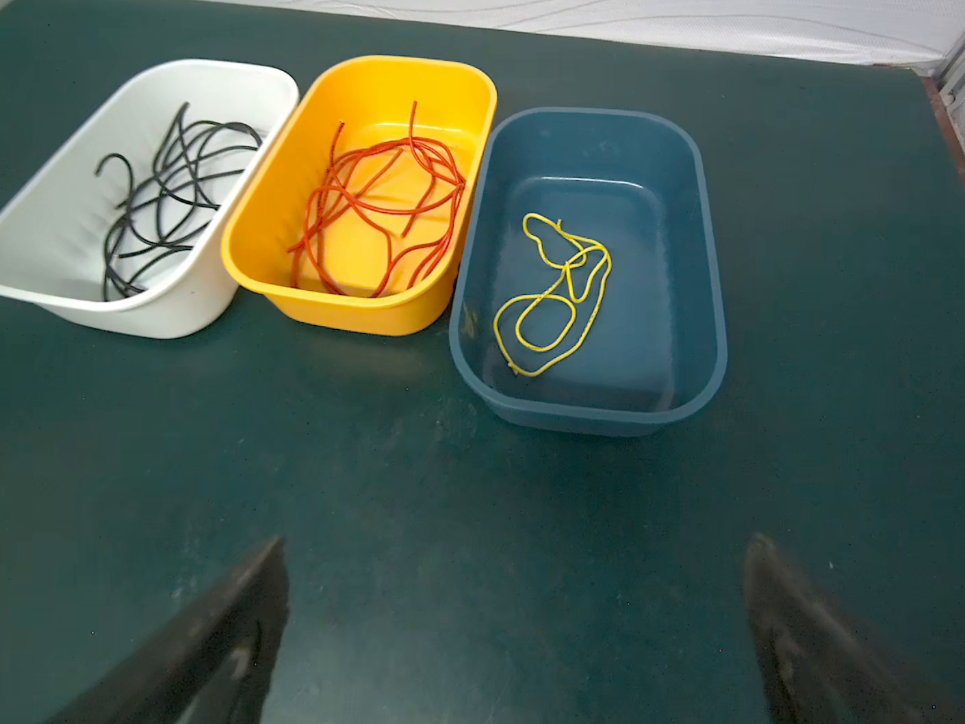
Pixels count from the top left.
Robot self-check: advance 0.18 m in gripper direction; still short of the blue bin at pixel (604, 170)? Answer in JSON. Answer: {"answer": true}
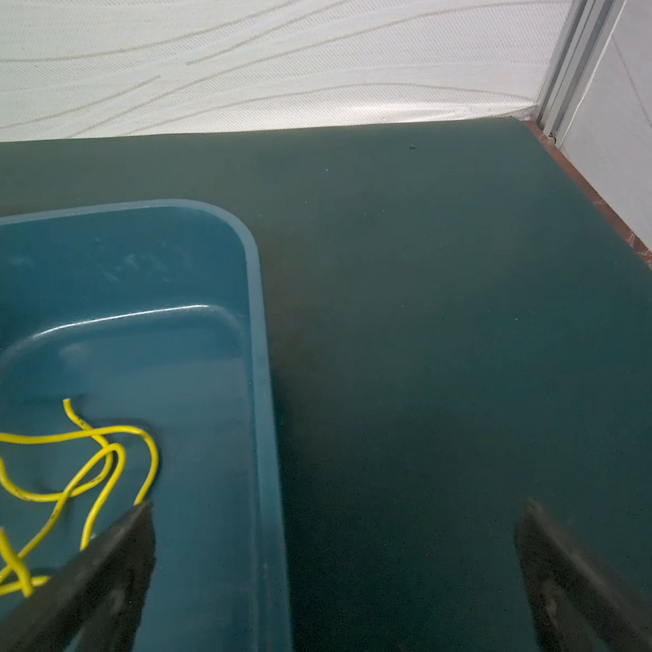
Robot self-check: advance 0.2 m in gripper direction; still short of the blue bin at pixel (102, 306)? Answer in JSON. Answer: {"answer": false}
